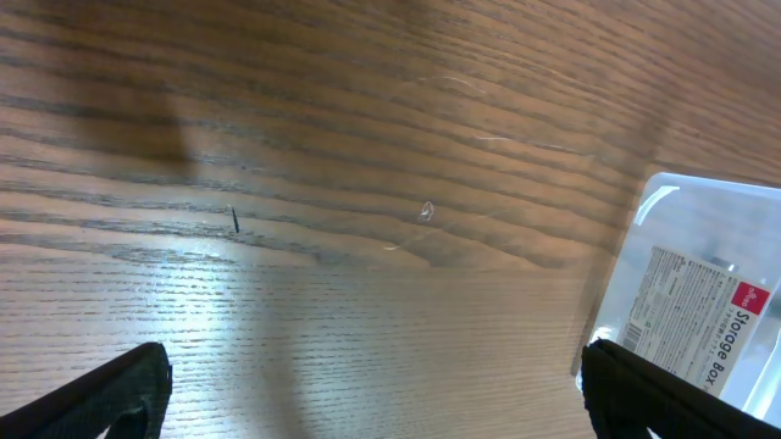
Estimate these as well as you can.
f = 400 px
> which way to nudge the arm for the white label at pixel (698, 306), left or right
Going by the photo, right.
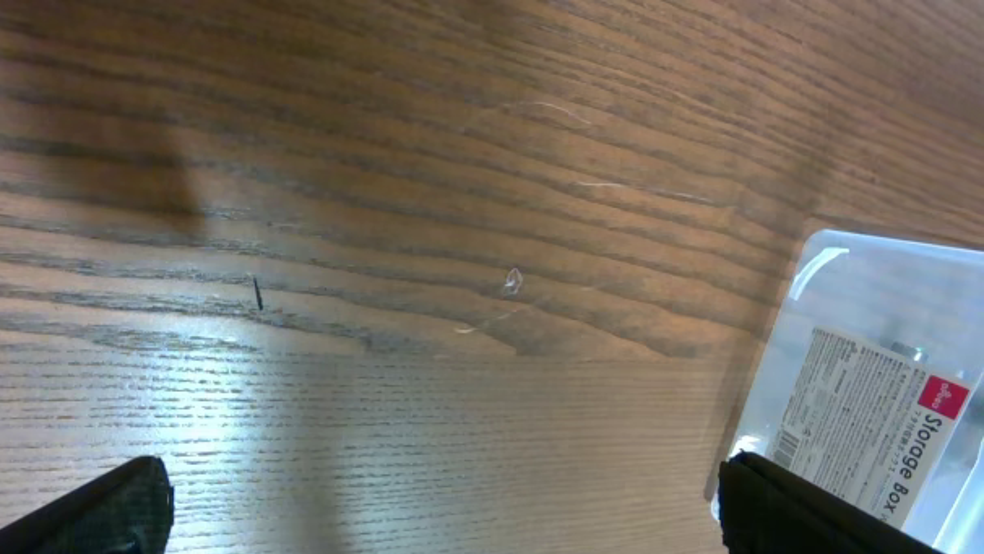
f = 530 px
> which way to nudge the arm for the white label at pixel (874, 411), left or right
Going by the photo, right.
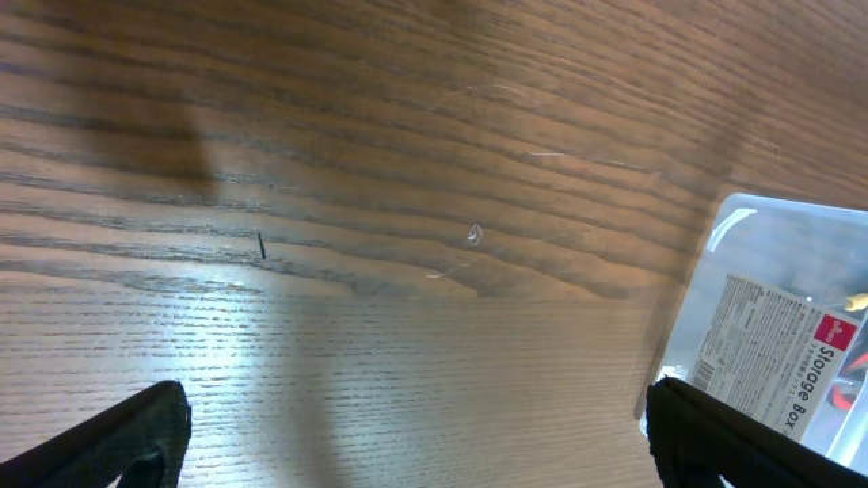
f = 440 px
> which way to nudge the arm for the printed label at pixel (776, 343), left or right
Going by the photo, right.
